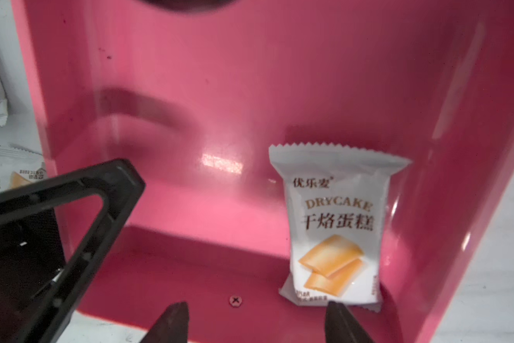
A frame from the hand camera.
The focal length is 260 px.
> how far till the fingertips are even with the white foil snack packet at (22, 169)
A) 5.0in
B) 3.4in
A) 5.0in
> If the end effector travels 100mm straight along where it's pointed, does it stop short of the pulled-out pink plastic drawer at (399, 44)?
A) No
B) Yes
A) No
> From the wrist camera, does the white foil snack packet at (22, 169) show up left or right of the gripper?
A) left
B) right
A) left
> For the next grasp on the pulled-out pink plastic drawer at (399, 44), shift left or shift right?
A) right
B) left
A) right
